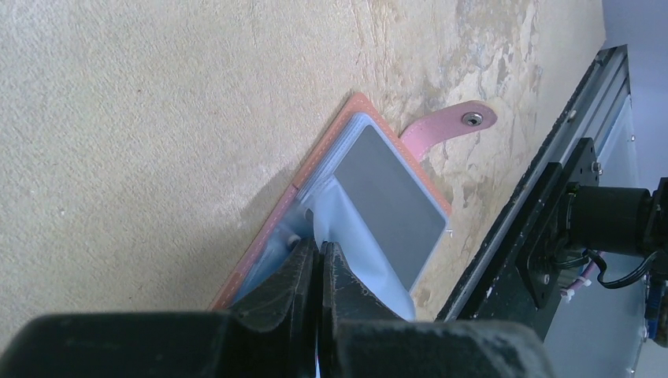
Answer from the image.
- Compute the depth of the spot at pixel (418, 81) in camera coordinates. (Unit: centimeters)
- approximately 20.2 centimeters
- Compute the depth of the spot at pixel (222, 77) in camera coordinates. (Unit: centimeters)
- approximately 12.8 centimeters
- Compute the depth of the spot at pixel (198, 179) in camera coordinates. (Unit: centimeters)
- approximately 12.5 centimeters
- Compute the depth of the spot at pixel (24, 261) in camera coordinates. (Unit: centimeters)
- approximately 9.6 centimeters
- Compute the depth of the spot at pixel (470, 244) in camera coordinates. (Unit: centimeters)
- approximately 25.2 centimeters
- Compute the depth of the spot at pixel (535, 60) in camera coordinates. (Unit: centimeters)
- approximately 30.3 centimeters
